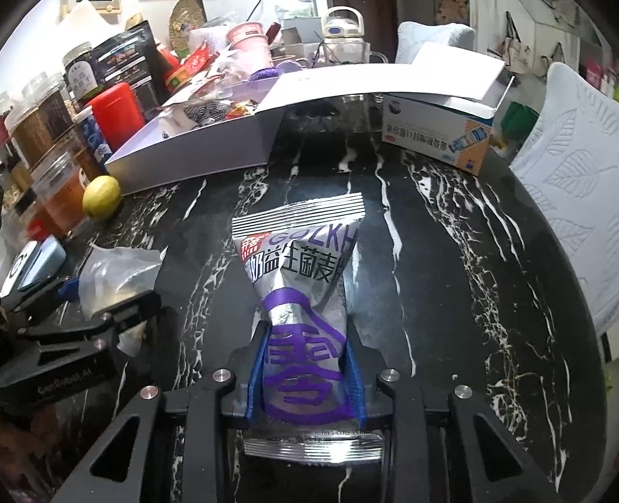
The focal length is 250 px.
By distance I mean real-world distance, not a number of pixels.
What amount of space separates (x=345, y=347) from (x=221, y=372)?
51 mm

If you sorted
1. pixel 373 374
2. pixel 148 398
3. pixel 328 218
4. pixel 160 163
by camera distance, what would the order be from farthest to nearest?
pixel 160 163
pixel 328 218
pixel 373 374
pixel 148 398

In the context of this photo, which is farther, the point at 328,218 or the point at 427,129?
the point at 427,129

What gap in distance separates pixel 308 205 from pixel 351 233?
0.024 metres

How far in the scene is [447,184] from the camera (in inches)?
7.94

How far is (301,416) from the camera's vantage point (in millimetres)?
85

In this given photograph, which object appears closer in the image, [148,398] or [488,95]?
[148,398]

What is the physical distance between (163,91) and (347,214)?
49.7 cm

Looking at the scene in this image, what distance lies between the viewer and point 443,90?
0.180 m

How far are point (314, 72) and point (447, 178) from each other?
24.4cm

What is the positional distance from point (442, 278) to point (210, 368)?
5.96 inches

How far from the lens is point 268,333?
99 millimetres

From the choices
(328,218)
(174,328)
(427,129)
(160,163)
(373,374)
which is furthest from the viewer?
(160,163)

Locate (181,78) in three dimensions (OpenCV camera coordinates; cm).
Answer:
(-24.4, -33.8, 34.3)

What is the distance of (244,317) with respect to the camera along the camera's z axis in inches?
5.54

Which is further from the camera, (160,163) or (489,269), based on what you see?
(160,163)

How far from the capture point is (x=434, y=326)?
0.123m

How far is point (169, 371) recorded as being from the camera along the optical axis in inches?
4.74

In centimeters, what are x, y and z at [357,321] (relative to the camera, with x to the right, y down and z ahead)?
(2.7, 3.8, 13.2)

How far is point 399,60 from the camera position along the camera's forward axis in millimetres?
626

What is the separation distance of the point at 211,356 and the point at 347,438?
0.087m

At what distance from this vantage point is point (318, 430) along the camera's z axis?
8.8 centimetres

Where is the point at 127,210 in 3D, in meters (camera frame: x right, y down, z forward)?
(-0.225, -0.054, 0.244)
